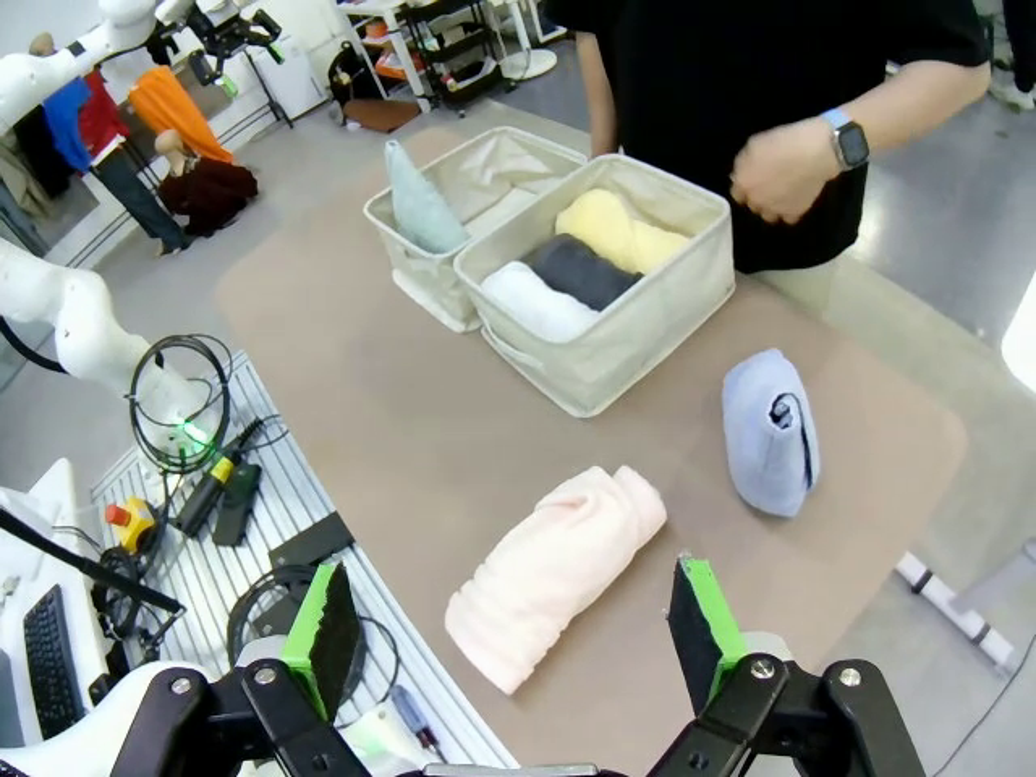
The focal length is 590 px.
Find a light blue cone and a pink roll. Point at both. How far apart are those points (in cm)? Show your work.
Light blue cone: at (769, 431), depth ≈ 41.1 cm
Pink roll: at (554, 570), depth ≈ 50.3 cm
Offset across the image ≈ 20.1 cm
Depth offset = 50.3 − 41.1 = 9.2 cm
Distance = √(offset across the image² + depth offset²) = √(20.1² + 9.2²) = 22.1 cm
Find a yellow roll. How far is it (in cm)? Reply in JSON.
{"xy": [624, 232], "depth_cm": 70.2}
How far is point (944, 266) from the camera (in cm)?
169.1
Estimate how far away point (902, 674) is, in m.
1.111
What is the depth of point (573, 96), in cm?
287.5
